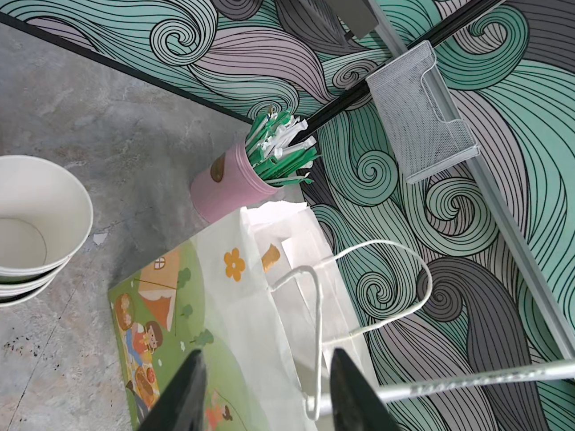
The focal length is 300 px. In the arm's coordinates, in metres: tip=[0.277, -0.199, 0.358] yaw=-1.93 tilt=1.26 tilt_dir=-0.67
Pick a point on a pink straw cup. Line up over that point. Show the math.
Pink straw cup: at (228, 186)
Spot straight below the gripper: (13, 420)
Gap right in the picture ~ 0.158 m
Gap up in the picture ~ 0.305 m
Picture right, in the arm's axes = (cos(yaw), sin(yaw)) = (cos(-1.93), sin(-1.93)) = (-0.352, -0.936)
Picture up, in the arm's axes = (-sin(yaw), cos(yaw)) = (0.936, -0.352)
Move = gap right * picture right + gap up * picture up = 0.158 * (-0.352, -0.936) + 0.305 * (0.936, -0.352) = (0.230, -0.255) m
Goal = tip + move = (0.277, -0.199) + (0.230, -0.255) = (0.507, -0.454) m
Distance to move = sqrt(0.230**2 + (-0.255)**2) = 0.343 m
Lined up to begin with (within 0.02 m)? 0.343 >= 0.02, so no
